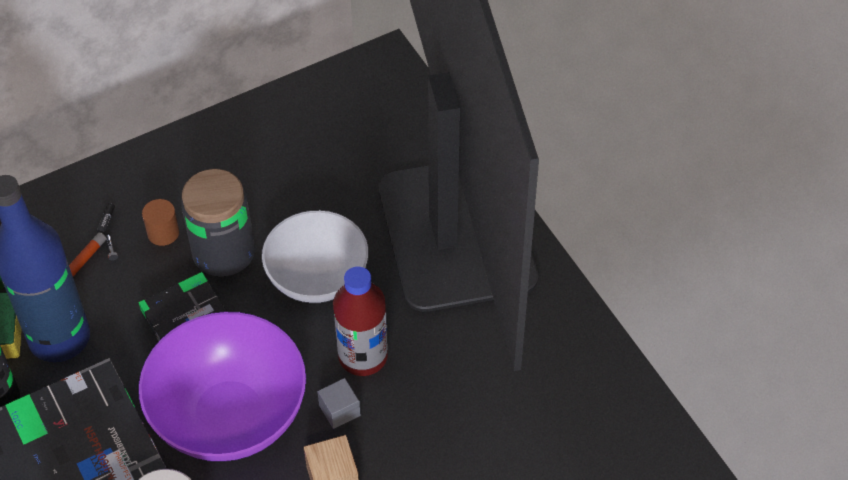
The segment joining the bowl at (313, 254) and the cylinder at (160, 222) has a length of 20 cm.
Between the bowl at (313, 254) and pixel (223, 93), the one closer to the camera is the bowl at (313, 254).
Between pixel (774, 416) and the cylinder at (160, 222), the greater distance from the camera belongs to pixel (774, 416).
